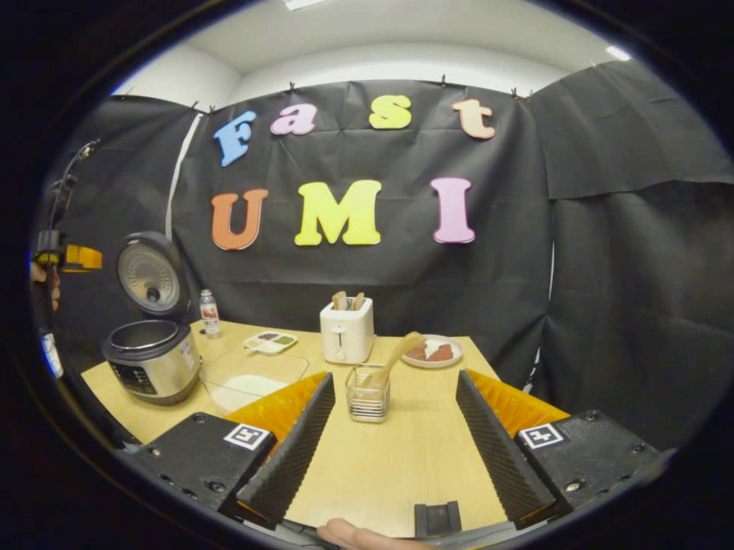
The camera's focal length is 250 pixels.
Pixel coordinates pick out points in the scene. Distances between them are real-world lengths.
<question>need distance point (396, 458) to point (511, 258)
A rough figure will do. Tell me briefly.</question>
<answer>About 90 centimetres, straight-line.</answer>
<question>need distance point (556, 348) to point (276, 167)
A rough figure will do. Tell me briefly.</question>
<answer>About 153 centimetres, straight-line.</answer>
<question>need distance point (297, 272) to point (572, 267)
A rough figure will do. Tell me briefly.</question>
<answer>About 113 centimetres, straight-line.</answer>
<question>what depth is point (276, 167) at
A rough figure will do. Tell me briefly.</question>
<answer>About 97 centimetres.</answer>
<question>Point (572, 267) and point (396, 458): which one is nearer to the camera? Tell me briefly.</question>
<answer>That's point (396, 458).</answer>
